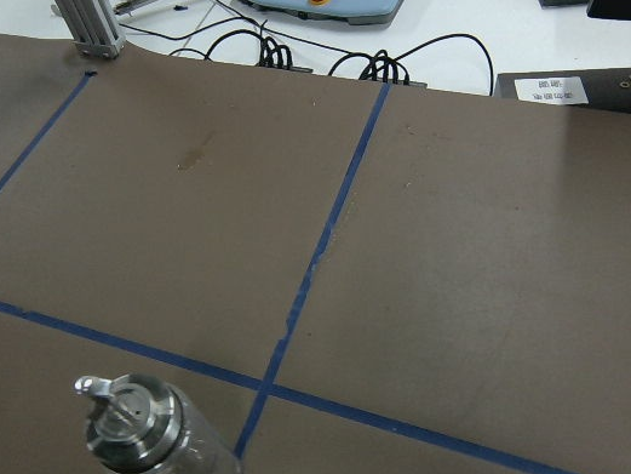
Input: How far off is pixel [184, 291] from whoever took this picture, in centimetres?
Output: 54.4 centimetres
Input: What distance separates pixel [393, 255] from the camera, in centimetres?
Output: 54.5 centimetres
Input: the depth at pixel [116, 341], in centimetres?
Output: 52.0 centimetres
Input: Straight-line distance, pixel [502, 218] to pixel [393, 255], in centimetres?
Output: 11.5 centimetres
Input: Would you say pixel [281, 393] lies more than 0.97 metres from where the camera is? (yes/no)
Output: No
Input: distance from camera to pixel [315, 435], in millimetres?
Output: 454 millimetres
